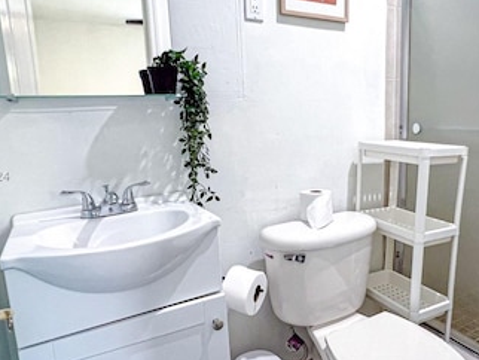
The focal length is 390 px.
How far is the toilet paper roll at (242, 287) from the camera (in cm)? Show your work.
Edges: (244, 265), (244, 315)
True span ≈ 14.8 cm
Span in pixels = 315 − 265 = 50 px
Depth = focal length × true span ÷ span in pixels = 390 × 14.8 ÷ 50 = 115.4 cm
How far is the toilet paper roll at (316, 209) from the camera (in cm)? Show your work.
Edges: (317, 189), (317, 229)
True span ≈ 13.6 cm
Span in pixels = 229 − 189 = 40 px
Depth = focal length × true span ÷ span in pixels = 390 × 13.6 ÷ 40 = 132.6 cm
